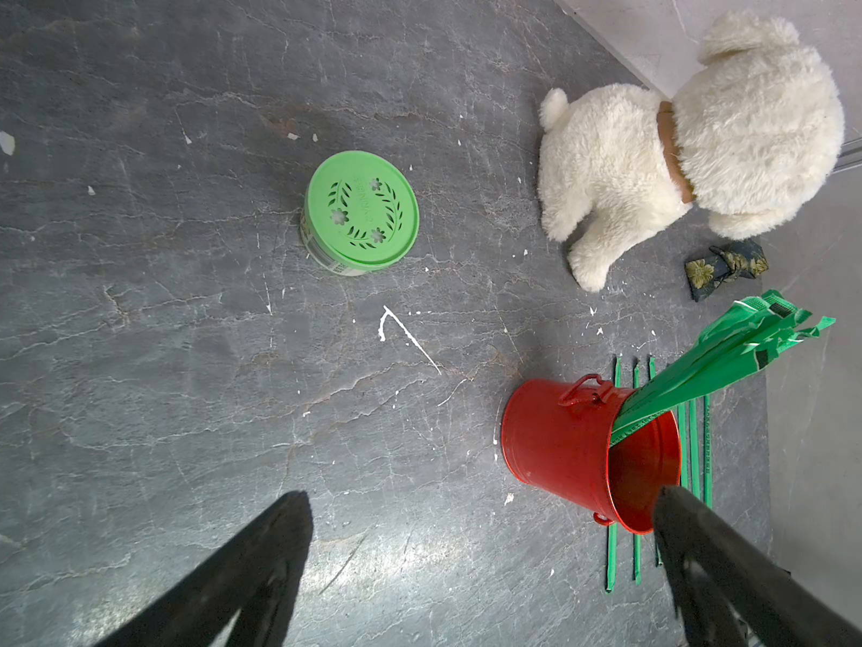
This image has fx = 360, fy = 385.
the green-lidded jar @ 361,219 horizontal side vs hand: Left.
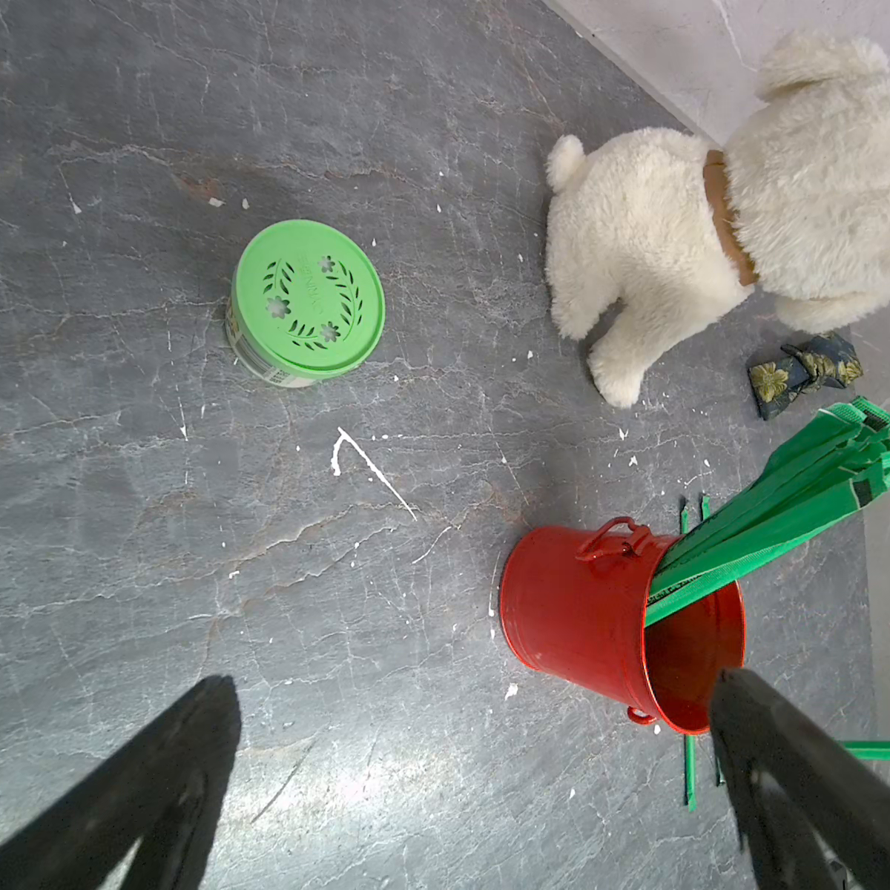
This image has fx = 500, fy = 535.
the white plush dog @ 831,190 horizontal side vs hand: Right.
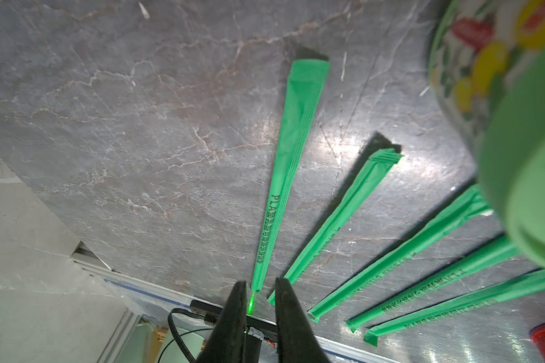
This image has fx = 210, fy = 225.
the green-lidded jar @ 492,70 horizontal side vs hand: Right.
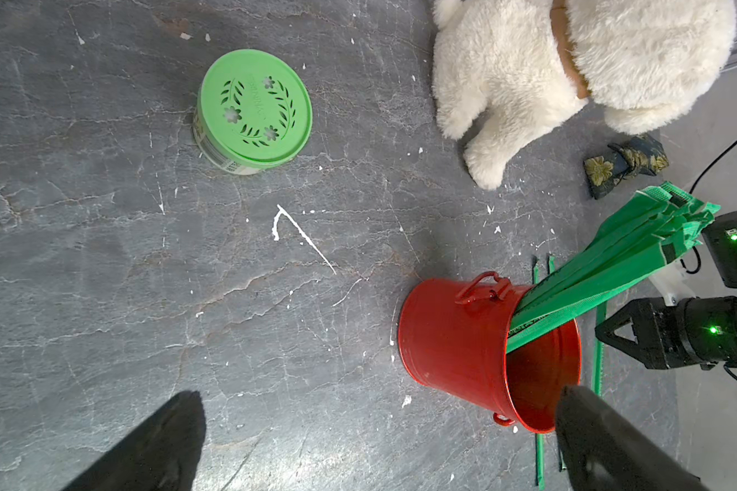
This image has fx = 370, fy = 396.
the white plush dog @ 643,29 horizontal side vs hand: Right.
